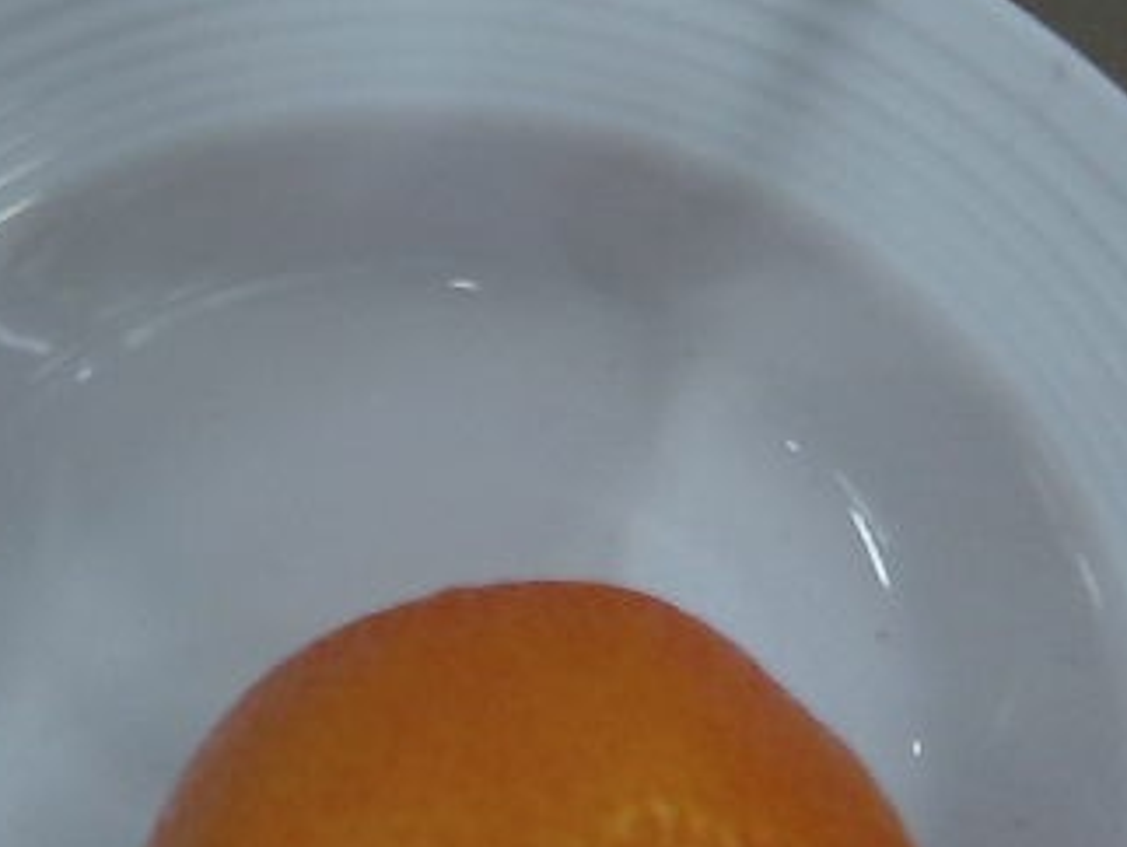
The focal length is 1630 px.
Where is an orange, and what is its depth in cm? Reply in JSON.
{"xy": [526, 803], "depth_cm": 12.5}
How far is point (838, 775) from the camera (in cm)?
14.3
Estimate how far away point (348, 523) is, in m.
0.188
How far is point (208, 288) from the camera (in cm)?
17.8
